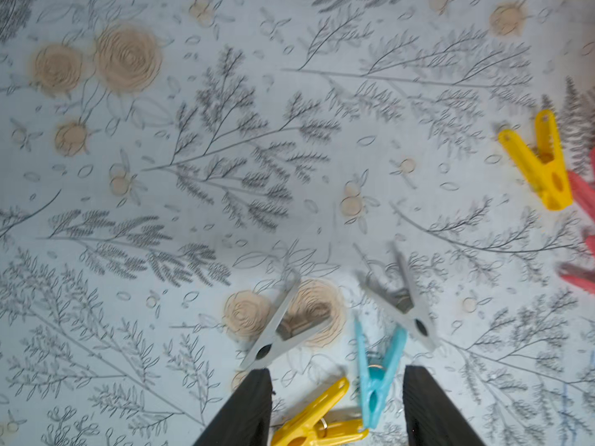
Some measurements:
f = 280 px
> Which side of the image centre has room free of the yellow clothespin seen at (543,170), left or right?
left
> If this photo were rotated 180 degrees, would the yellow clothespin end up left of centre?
yes
